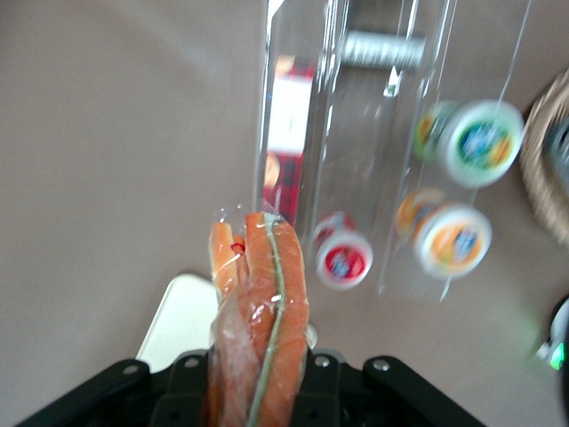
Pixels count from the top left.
Q: Is it more than 30 in from the camera to the spot at (174,78)? (yes/no)
A: No.
Q: Find the sandwich and give the pixel. It may not be in the frame, in which case answer N/A.
A: (260,311)
Q: What distance is the spot at (536,19) from the camera at? Answer in inches. Number only.
A: 16.8
